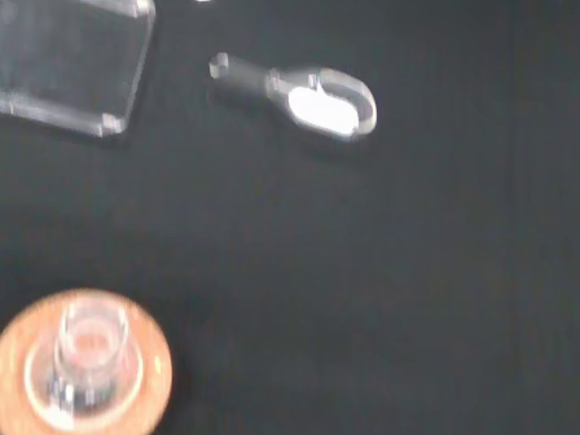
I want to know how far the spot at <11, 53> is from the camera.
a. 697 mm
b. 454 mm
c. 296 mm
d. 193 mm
b. 454 mm
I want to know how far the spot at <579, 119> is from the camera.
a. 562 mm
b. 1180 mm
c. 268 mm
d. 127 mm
a. 562 mm
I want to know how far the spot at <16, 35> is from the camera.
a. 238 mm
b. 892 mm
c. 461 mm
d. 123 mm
c. 461 mm
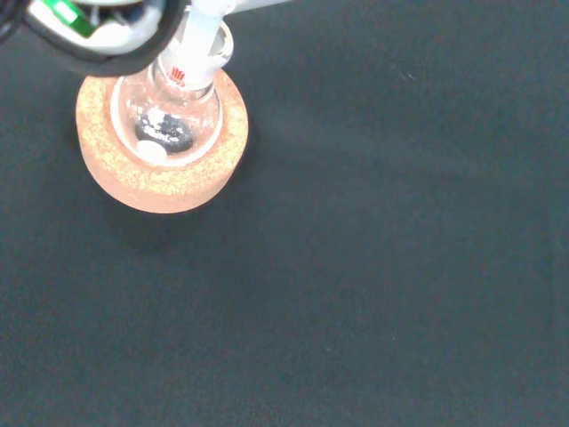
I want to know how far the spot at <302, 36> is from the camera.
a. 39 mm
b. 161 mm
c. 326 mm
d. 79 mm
c. 326 mm
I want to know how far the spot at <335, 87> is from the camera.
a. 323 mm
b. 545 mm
a. 323 mm
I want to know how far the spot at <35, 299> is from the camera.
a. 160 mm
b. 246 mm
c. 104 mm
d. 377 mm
b. 246 mm
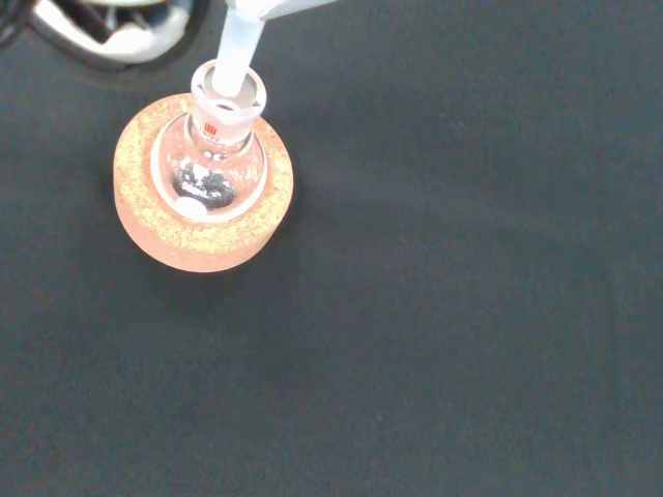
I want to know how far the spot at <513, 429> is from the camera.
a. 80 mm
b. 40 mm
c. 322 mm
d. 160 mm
c. 322 mm
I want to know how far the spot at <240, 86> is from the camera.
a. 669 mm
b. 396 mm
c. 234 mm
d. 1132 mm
c. 234 mm
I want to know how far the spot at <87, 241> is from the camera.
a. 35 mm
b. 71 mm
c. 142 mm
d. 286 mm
d. 286 mm
